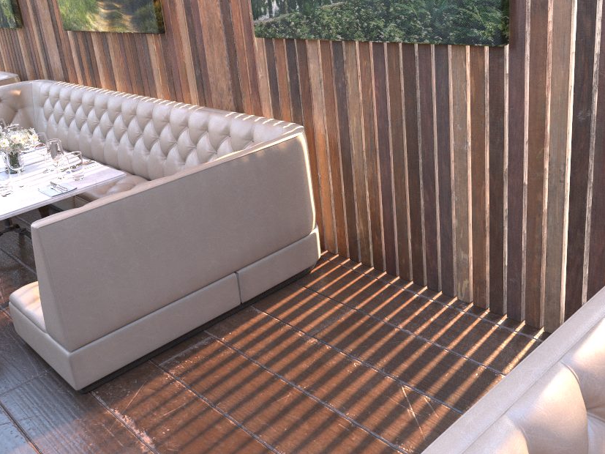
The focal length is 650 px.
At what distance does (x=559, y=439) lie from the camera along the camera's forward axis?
4.68ft

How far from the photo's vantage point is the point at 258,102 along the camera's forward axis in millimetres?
4124

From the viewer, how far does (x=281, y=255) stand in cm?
366

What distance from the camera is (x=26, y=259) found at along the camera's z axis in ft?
14.7

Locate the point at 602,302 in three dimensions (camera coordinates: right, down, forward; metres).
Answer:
(0.80, 0.20, 1.75)

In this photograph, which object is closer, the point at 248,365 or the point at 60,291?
the point at 60,291

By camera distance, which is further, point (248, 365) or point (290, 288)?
point (290, 288)

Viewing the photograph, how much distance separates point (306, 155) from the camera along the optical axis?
3676 millimetres

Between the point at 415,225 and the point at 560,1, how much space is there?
4.55 feet

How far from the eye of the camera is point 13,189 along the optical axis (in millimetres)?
3766

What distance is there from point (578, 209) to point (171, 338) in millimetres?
1992

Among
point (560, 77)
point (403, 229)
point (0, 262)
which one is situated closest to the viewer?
point (560, 77)

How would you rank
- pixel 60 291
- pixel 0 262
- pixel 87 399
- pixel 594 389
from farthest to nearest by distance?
pixel 0 262, pixel 87 399, pixel 60 291, pixel 594 389

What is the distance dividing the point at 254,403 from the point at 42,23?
16.1 feet

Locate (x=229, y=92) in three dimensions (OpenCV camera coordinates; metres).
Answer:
(-0.49, -0.91, 4.31)

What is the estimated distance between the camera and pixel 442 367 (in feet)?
9.74

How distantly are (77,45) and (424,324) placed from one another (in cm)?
424

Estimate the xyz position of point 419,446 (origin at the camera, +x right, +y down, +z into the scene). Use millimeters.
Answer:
(445, 830, 2544)

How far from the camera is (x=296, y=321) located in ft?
11.2

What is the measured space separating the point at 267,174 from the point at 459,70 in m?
1.13

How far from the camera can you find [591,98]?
2563mm

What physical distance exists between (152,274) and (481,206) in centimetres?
161
